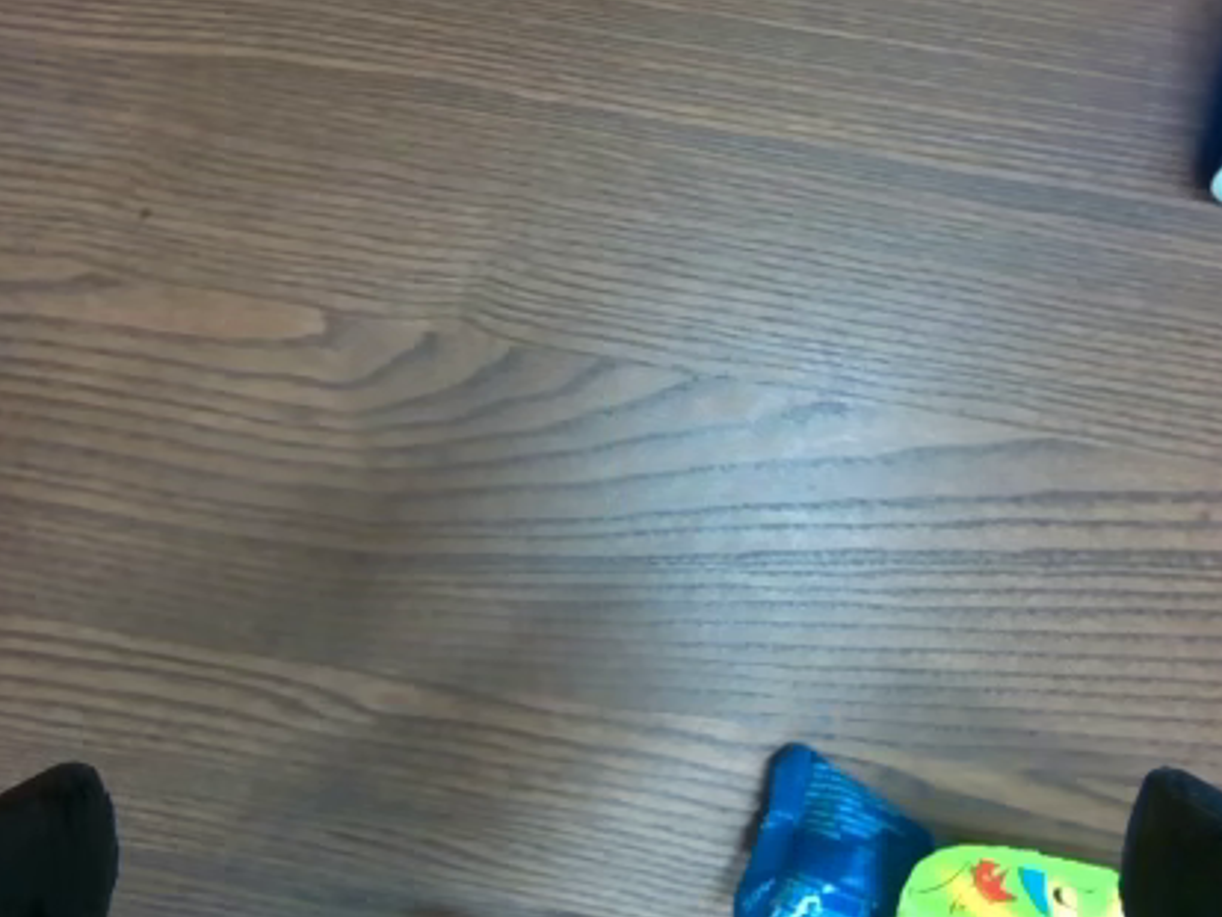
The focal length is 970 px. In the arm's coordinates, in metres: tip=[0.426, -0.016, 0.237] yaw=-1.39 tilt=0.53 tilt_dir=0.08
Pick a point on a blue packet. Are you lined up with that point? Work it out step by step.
Blue packet: pixel (835, 844)
Where the gripper would land: (562, 629)
Error right in the image ≈ 0.089 m
Error up in the image ≈ -0.068 m
Image right, in the arm's axes = (cos(yaw), sin(yaw)) = (cos(-1.39), sin(-1.39)) = (0.180, -0.984)
Image up, in the arm's axes = (-sin(yaw), cos(yaw)) = (0.984, 0.180)
Move = error right × image right + error up × image up = 0.089 × (0.180, -0.984) + (-0.068) × (0.984, 0.180) = (-0.051, -0.100) m
Target = tip + move = (0.426, -0.016) + (-0.051, -0.100) = (0.375, -0.116) m
Distance to move = √((-0.051)² + (-0.100)²) = 0.112 m
Lined up (within 0.02 m)? 0.112 ≥ 0.02, so no
